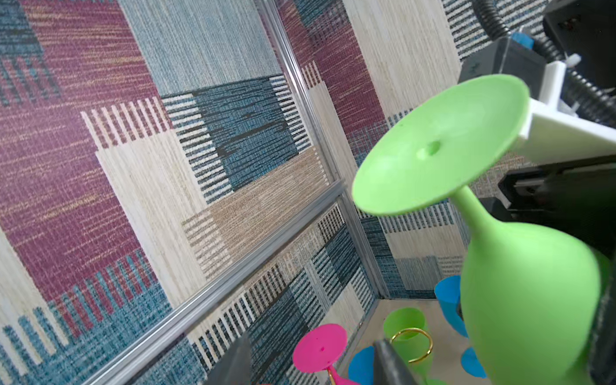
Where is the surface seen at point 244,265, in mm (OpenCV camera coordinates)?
(-125, 133, 586)

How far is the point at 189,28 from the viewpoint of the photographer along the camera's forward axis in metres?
0.631

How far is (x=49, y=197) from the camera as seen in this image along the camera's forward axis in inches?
16.41

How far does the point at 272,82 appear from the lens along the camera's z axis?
0.806 metres

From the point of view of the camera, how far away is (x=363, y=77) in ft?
2.511

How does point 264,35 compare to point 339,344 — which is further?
point 264,35

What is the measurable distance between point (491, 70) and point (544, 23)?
11.0cm

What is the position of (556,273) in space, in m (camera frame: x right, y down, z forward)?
(0.107, 0.033, 0.127)

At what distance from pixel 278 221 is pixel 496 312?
0.631 m

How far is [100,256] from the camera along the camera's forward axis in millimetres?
453

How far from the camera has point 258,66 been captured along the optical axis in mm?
775

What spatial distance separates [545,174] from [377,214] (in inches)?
5.74

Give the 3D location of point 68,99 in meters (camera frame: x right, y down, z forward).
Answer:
(-0.362, -0.132, 0.448)

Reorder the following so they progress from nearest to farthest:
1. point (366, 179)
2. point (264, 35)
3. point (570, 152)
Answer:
point (366, 179) < point (570, 152) < point (264, 35)

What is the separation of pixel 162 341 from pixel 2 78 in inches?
15.95

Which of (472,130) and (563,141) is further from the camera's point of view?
(563,141)

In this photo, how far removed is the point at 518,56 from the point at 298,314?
27.68 inches

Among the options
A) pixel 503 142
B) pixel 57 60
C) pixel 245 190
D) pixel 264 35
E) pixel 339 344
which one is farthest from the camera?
pixel 264 35

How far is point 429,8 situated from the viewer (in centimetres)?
62.4

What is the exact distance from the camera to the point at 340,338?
0.385 meters

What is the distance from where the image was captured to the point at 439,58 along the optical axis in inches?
25.63

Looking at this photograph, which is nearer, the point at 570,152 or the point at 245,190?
the point at 570,152

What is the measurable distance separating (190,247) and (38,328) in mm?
225
